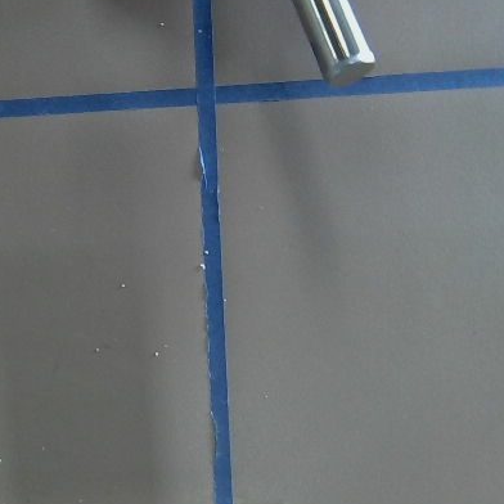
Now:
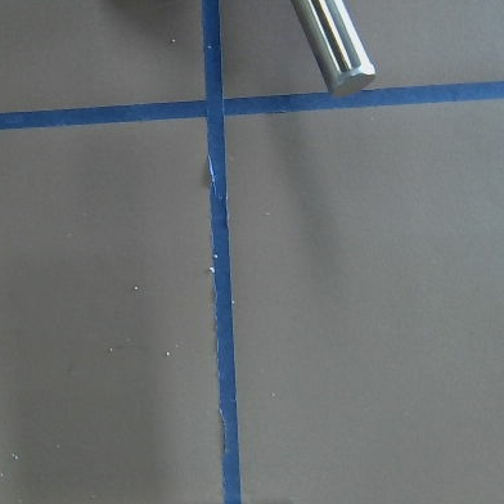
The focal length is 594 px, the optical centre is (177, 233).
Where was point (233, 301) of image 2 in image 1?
[224, 299]
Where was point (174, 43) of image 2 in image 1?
[162, 27]
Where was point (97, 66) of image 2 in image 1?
[81, 51]
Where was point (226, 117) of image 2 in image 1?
[218, 106]
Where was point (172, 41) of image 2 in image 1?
[161, 25]
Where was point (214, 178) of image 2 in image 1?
[204, 170]
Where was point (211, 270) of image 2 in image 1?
[202, 267]
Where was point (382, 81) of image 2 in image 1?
[382, 68]
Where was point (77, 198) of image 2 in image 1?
[61, 191]
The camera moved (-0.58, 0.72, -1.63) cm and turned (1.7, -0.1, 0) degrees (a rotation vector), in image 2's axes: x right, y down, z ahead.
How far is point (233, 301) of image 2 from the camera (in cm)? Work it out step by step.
Match in image 1: (224, 299)
Lens distortion: small
Without the rotation = (224, 299) rotated by (-1.7, 0.1, 0) degrees = (225, 317)
Shift in y = 317 - 301 = 16 px
Pixels from centre = 317 - 233 = 84 px
Depth = (focal length * move down - pixels from centre * move ahead) / shift = (594 * 0.72 - 84 * (-1.63)) / 16 = (427.68 - (-136.92)) / 16 = 564.6 / 16 = 35.3 cm
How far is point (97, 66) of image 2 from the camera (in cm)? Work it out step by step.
Match in image 1: (81, 51)
Lens distortion: small
Without the rotation = (81, 51) rotated by (-1.7, 0.1, 0) degrees = (83, 70)
Shift in x = 83 - 97 = -14 px
Pixels from centre = 83 - 177 = -94 px
Depth = (focal length * move right - pixels from centre * move ahead) / shift = (594 * (-0.58) - (-94) * (-1.63)) / (-14) = (-344.52 - 153.22) / (-14) = -497.74 / (-14) = 35.6 cm
